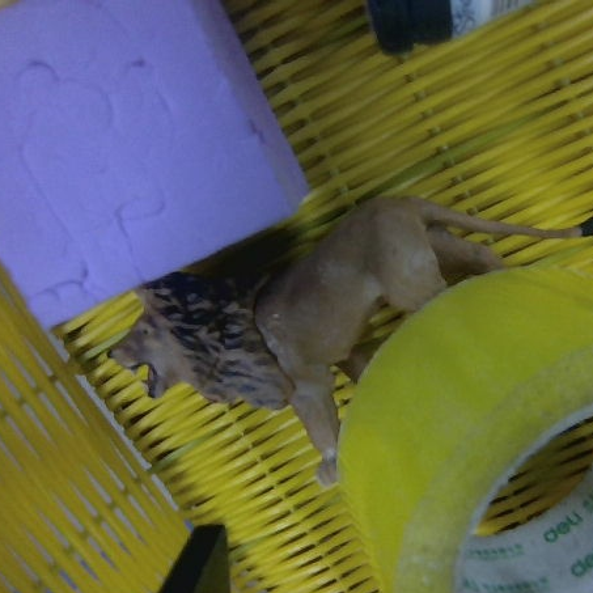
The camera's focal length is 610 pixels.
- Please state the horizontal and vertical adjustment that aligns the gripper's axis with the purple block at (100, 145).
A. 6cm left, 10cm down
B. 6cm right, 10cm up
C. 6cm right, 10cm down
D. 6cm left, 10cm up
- D
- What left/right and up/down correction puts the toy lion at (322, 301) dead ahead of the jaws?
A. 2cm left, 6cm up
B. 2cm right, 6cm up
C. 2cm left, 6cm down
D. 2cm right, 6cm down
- A
